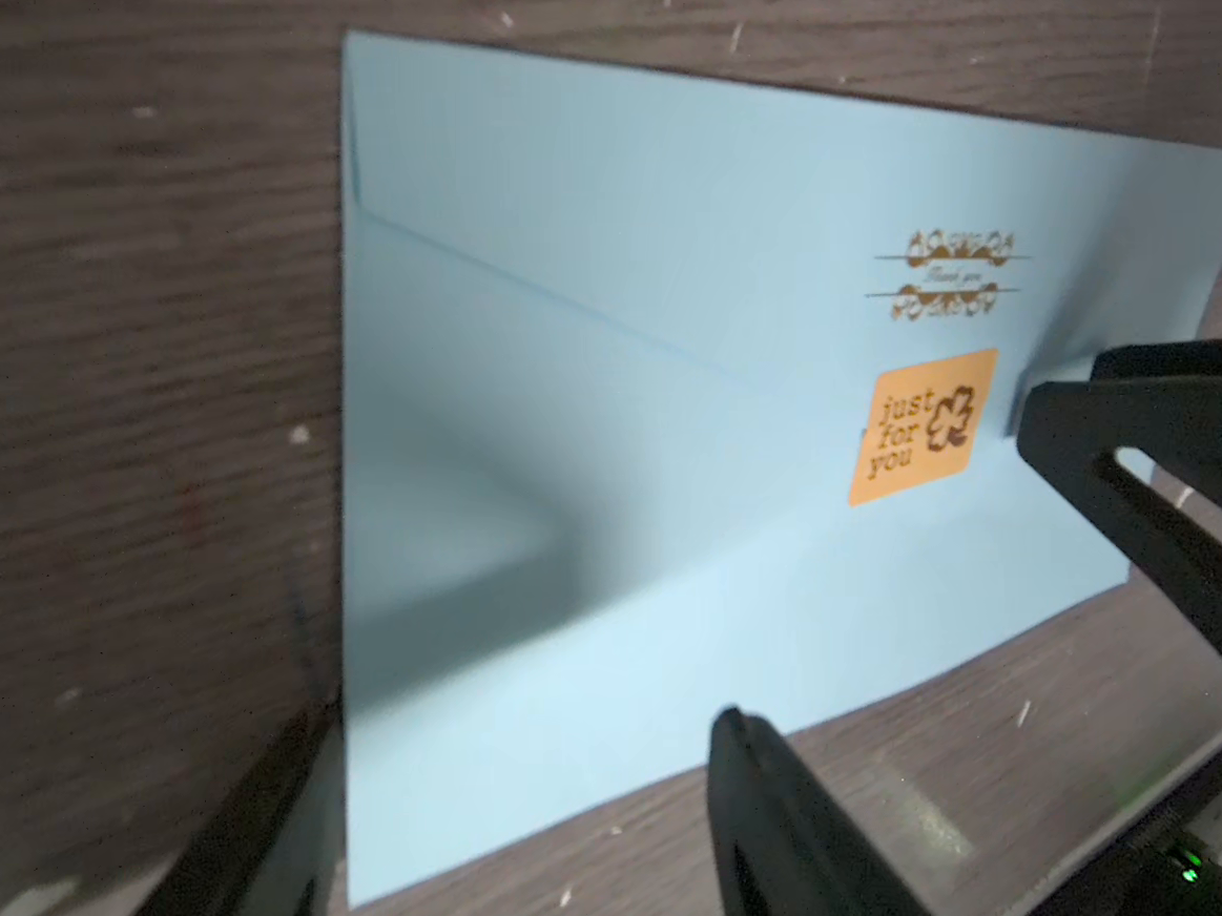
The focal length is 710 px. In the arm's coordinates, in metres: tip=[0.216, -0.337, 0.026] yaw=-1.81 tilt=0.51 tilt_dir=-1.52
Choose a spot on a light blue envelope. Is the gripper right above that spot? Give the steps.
Light blue envelope: at (651, 262)
Going straight down, the gripper lands at: (469, 702)
Offset right in the image ≈ 0.028 m
Offset up in the image ≈ 0.060 m
Image right, in the arm's axes = (cos(yaw), sin(yaw)) = (cos(-1.81), sin(-1.81)) = (-0.237, -0.972)
Image up, in the arm's axes = (-sin(yaw), cos(yaw)) = (0.972, -0.237)
Move = offset right × image right + offset up × image up = 0.028 × (-0.237, -0.972) + 0.060 × (0.972, -0.237) = (0.052, -0.041) m
New position = tip + move = (0.216, -0.337) + (0.052, -0.041) = (0.268, -0.378) m
Distance to move = √(0.052² + (-0.041)²) = 0.066 m
Lined up (within 0.02 m)? 0.066 ≥ 0.02, so no
